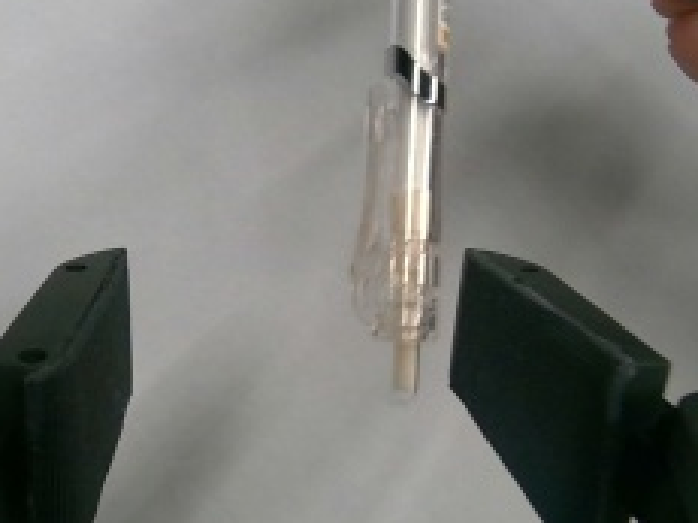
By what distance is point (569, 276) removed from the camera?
0.764 feet

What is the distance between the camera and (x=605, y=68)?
1.027ft

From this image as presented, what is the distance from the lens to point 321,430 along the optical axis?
0.531 ft

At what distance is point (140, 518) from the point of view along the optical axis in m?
0.132

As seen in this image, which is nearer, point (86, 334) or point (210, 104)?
point (86, 334)

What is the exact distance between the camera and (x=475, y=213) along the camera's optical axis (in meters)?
0.227

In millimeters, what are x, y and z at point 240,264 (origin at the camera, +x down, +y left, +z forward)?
(1, 30, 174)

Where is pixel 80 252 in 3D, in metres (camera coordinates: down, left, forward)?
(-0.002, 0.066, 0.155)

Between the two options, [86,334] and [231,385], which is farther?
[231,385]

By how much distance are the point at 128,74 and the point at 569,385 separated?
15.5cm

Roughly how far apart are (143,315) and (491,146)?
0.485 feet

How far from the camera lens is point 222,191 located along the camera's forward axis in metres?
0.183

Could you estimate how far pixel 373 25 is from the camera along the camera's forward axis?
0.833ft

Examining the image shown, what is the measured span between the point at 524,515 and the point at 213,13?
180 millimetres

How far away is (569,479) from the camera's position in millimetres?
86

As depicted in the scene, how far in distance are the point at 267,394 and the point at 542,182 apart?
0.465 feet

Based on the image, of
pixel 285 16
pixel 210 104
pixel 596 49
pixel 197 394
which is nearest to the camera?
pixel 197 394

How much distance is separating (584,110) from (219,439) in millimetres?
214

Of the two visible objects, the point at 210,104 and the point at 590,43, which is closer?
the point at 210,104

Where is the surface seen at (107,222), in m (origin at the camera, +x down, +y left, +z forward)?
(-0.010, 0.062, 0.162)

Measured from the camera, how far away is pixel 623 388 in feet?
0.260

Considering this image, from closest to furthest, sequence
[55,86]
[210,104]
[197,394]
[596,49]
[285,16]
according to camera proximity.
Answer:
1. [197,394]
2. [55,86]
3. [210,104]
4. [285,16]
5. [596,49]

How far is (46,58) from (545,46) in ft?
0.691
